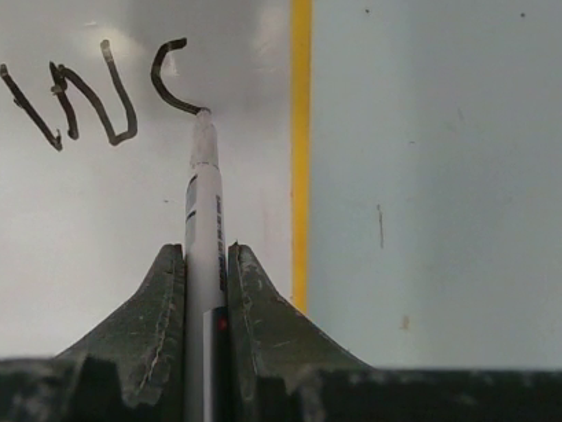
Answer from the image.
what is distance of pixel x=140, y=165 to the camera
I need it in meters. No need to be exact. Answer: About 0.20 meters.
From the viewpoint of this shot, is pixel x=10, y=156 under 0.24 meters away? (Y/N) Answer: Y
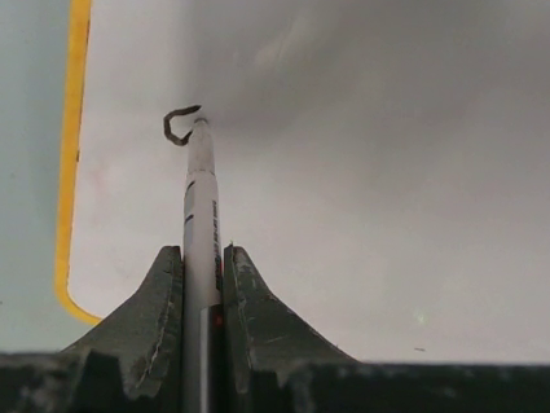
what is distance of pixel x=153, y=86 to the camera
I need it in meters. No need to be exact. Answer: About 0.18 meters.
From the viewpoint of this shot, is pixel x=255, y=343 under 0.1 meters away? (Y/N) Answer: Y
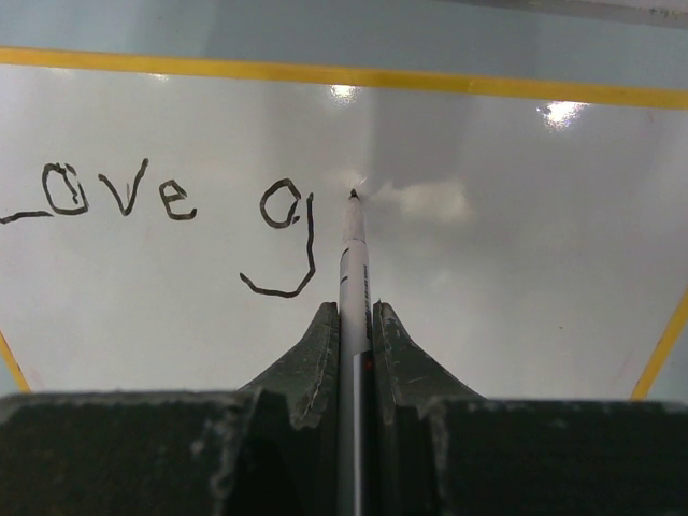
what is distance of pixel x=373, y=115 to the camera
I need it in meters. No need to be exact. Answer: About 0.17 meters.
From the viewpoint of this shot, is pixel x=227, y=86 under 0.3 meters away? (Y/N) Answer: Y
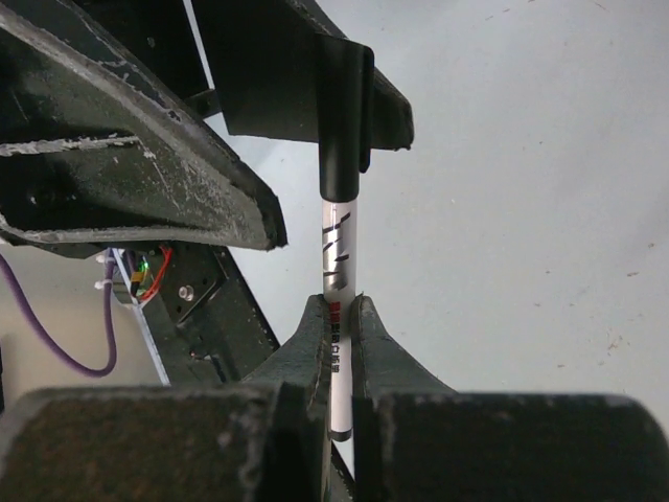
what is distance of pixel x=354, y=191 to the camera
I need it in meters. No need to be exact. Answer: About 0.12 meters.
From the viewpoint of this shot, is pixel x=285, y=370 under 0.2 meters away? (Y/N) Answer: Y
